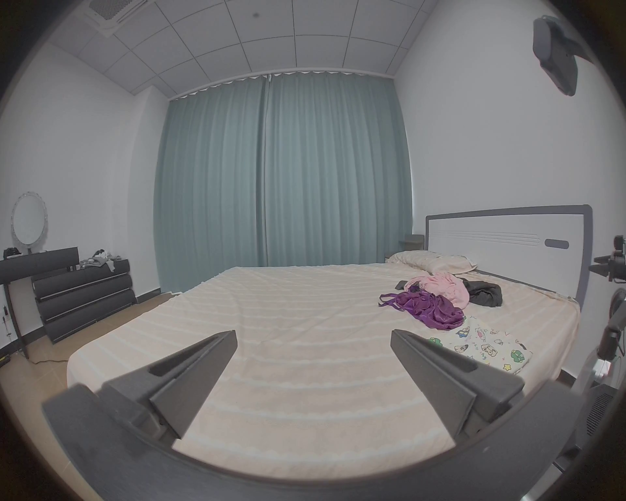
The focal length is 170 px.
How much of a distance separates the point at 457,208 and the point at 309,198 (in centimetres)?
142.8

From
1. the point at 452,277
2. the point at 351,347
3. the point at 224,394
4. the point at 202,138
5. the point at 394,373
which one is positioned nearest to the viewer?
the point at 224,394

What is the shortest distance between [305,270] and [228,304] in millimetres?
755

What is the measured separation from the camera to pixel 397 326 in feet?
1.623

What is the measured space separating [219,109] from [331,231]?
7.169 feet

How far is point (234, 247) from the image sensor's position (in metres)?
1.789

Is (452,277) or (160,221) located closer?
(452,277)

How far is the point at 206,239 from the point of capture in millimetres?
1776

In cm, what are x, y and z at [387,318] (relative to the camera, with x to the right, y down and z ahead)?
(27.0, 24.5, 55.6)

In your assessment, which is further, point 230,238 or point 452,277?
point 230,238

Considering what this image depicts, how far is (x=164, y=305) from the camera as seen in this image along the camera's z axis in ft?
2.108

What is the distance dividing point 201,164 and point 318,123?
1.486 metres

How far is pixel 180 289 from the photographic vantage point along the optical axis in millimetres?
1833

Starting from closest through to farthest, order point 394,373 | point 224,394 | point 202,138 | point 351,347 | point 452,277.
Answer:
point 224,394
point 394,373
point 351,347
point 452,277
point 202,138

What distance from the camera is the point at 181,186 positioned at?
1.716m

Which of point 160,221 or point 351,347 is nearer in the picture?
point 351,347

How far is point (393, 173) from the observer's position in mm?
1789

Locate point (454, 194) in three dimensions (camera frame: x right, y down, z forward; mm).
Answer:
(1226, -482, 1156)

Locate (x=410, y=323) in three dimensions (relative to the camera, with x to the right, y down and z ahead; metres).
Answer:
(0.339, 0.250, 0.506)

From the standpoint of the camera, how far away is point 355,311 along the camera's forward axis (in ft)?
2.081

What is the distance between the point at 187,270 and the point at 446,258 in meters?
2.653

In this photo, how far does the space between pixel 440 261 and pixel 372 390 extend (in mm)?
1094

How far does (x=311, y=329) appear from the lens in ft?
1.718
